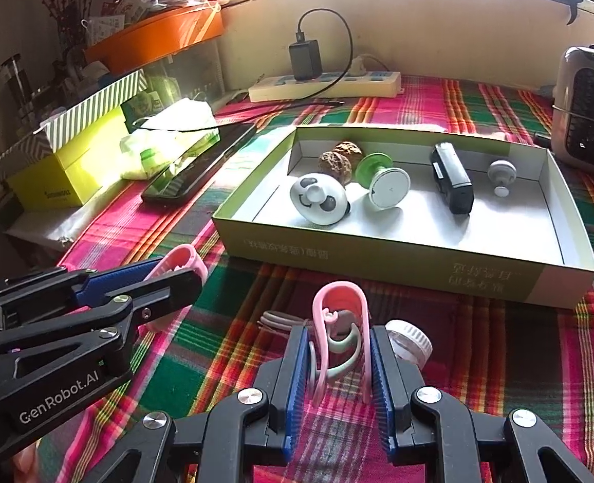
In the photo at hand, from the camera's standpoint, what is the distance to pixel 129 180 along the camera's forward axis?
0.40 meters

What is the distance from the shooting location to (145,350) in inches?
7.31

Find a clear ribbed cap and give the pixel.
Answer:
(409, 340)

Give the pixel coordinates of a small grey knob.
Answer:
(500, 176)

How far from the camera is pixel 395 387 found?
0.258 feet

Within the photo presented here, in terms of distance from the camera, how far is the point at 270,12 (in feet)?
1.66

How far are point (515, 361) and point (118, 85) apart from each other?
1.809ft

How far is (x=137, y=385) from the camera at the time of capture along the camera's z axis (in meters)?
0.17

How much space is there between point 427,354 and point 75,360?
14.0 centimetres

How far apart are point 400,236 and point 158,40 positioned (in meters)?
0.50

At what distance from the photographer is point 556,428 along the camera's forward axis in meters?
0.09

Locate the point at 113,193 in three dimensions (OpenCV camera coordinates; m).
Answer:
(-0.256, -0.068, 0.384)

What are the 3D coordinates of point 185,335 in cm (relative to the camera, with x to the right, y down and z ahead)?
(-7.3, 5.9, 18.9)

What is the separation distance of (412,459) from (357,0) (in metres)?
0.63

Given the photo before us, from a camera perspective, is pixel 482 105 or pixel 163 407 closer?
pixel 163 407

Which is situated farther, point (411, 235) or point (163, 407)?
point (411, 235)

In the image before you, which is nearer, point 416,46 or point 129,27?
point 129,27

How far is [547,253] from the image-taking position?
0.17 m

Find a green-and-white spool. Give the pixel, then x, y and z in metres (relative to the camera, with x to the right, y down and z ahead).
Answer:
(384, 181), at (0.061, -0.043, 0.216)

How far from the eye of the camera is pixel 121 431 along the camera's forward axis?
144 millimetres
